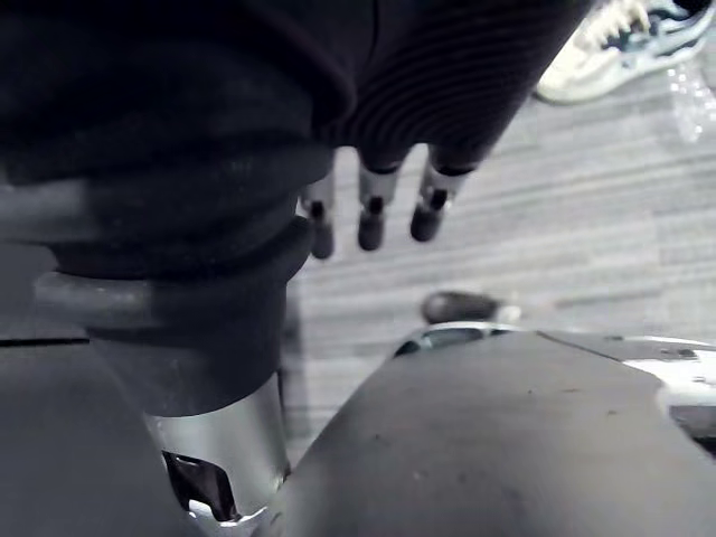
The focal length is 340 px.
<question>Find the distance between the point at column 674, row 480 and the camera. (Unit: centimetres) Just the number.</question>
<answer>7.9</answer>
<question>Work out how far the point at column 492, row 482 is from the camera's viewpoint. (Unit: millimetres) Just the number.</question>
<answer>82</answer>
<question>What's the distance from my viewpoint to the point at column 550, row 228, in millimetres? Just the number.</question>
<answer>537</answer>
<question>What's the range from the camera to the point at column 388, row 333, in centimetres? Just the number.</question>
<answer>59.1</answer>
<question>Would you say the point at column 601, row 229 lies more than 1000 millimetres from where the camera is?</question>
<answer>no</answer>
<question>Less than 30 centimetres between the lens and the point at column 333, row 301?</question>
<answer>no</answer>
